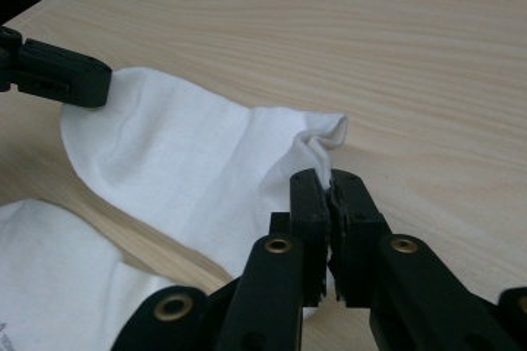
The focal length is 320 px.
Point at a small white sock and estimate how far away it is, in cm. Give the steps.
Location: (189, 157)
Edge pixels: (176, 239), (210, 92)
Size in pixels = sqrt((210 - 176)^2 + (239 - 92)^2) = 151 px
True size ≈ 9.1 cm
Distance = focal length * true size / size in pixels = 320 * 9.1 / 151 = 19.3 cm
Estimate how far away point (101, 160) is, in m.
0.18
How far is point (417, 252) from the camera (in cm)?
6.8
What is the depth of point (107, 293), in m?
0.15
